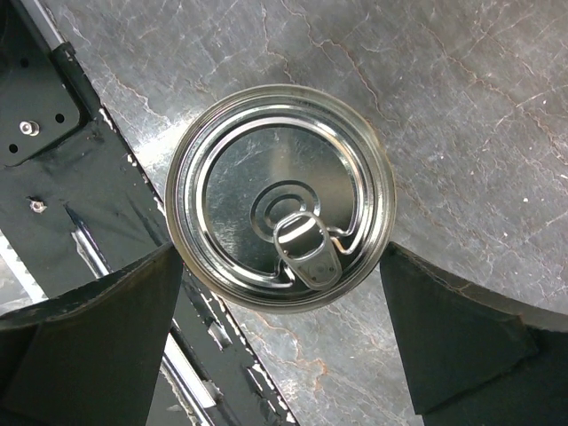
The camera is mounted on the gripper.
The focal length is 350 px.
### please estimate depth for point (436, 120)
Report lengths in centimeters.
About 22.4 cm

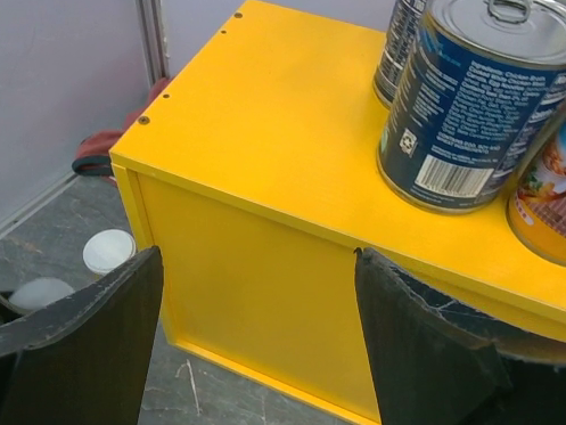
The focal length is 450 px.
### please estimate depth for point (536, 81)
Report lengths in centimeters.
About 20.6 cm

